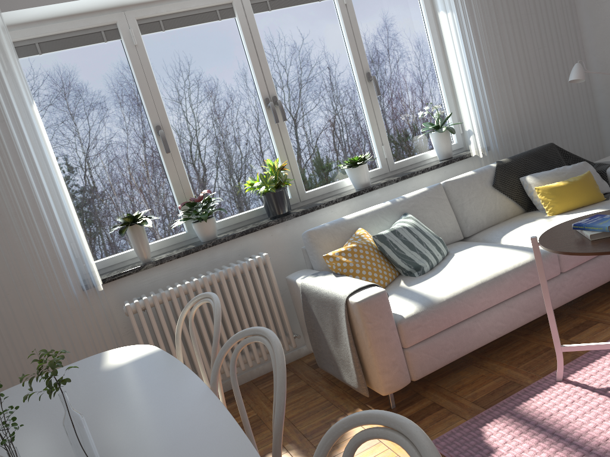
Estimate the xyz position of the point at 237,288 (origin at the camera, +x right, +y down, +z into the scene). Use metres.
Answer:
(-0.41, 0.31, 3.22)

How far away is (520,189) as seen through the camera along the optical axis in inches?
144

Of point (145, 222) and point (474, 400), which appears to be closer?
point (474, 400)

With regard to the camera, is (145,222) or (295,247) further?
(295,247)

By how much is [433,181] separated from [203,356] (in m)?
2.06

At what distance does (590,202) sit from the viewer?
131 inches

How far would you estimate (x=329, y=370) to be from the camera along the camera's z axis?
2.90 m

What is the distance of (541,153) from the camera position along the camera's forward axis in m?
3.81

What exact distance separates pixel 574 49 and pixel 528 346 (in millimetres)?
2746

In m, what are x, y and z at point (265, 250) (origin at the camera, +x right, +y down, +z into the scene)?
(-0.26, 0.08, 3.41)

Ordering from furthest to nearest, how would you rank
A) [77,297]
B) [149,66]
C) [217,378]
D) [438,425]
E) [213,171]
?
[213,171]
[149,66]
[77,297]
[438,425]
[217,378]

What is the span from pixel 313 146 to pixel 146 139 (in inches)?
45.2

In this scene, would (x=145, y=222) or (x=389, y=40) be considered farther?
(x=389, y=40)

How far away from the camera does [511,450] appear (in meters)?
2.01

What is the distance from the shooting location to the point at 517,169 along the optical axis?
3695 millimetres

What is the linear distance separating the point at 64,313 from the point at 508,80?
346cm

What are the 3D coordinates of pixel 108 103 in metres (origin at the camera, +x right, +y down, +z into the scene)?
(-1.21, -0.82, 3.25)

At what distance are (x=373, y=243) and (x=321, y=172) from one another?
925 millimetres

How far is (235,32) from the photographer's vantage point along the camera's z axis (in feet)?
11.6

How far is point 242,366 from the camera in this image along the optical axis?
3.16 meters

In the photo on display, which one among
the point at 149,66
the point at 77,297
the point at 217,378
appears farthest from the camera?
the point at 149,66

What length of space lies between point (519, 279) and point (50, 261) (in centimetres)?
249

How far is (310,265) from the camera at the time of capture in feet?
10.8
